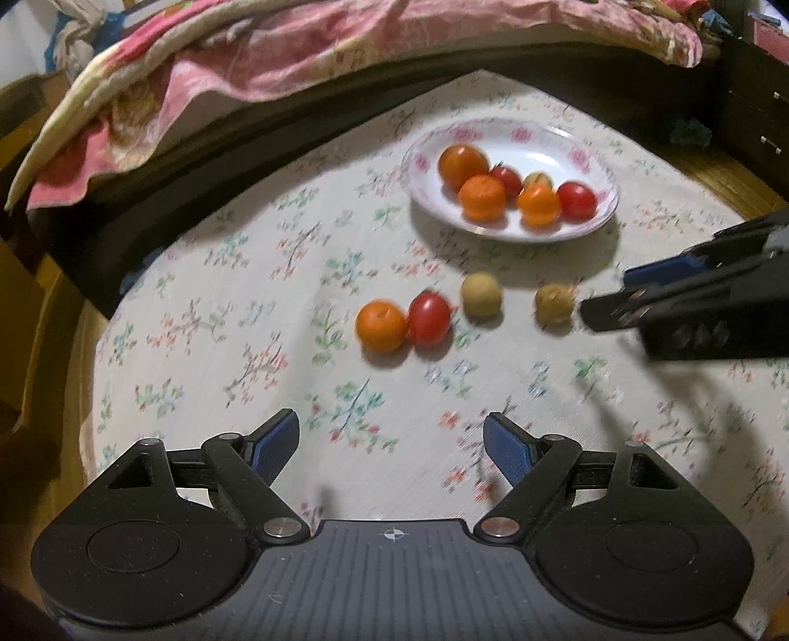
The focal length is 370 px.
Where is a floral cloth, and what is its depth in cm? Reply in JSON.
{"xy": [236, 328], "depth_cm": 25.8}
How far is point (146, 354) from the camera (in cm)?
25.3
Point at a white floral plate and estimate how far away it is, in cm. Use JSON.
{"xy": [527, 145], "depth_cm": 31.6}
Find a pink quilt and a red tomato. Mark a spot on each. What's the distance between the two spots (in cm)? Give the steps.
Pink quilt: pixel (264, 58), depth ≈ 27.7 cm
Red tomato: pixel (428, 312), depth ≈ 21.8 cm
Offset in the image plane ≈ 30.2 cm
Depth offset = 27.7 - 21.8 = 5.9 cm
Distance = √(offset in the image plane² + depth offset²) = √(30.2² + 5.9²) = 30.8 cm
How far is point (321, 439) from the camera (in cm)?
20.3
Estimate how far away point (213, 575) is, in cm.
4.4
